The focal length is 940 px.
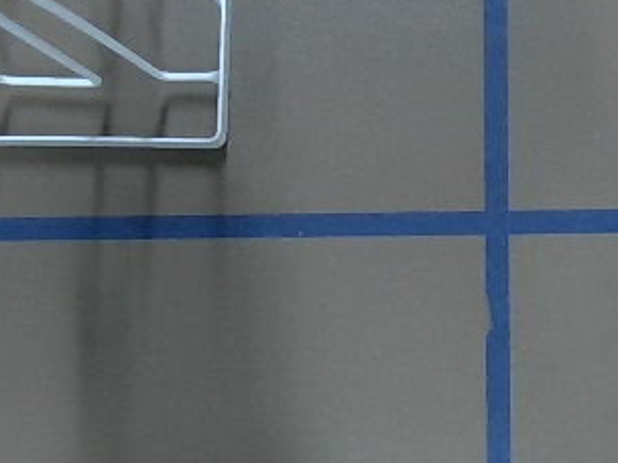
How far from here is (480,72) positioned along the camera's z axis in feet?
1.276

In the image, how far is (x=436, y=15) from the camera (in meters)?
0.392

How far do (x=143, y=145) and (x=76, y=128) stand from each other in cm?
3.0

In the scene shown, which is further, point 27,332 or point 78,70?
point 27,332

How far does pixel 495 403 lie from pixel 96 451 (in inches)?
6.55

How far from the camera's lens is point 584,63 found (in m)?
0.386

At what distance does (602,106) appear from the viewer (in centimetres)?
38.4

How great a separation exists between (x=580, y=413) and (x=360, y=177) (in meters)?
0.132

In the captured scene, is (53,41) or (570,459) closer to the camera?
(570,459)

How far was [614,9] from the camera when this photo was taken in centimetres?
38.6

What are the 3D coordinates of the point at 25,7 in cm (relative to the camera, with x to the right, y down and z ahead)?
(-11.9, -9.4, 40.4)

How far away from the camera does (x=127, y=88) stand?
399mm

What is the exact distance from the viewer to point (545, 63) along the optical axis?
1.269 ft

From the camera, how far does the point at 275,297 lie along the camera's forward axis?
15.37 inches

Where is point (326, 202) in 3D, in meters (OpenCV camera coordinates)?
(0.007, -0.012, 0.391)

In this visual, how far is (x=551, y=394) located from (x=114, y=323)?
18.3 centimetres

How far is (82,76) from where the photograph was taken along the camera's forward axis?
37.4 cm

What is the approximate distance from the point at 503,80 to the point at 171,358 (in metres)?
0.180

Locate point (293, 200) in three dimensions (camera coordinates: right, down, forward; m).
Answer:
(-0.006, -0.013, 0.392)

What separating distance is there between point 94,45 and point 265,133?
0.081 meters

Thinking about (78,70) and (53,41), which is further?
(53,41)
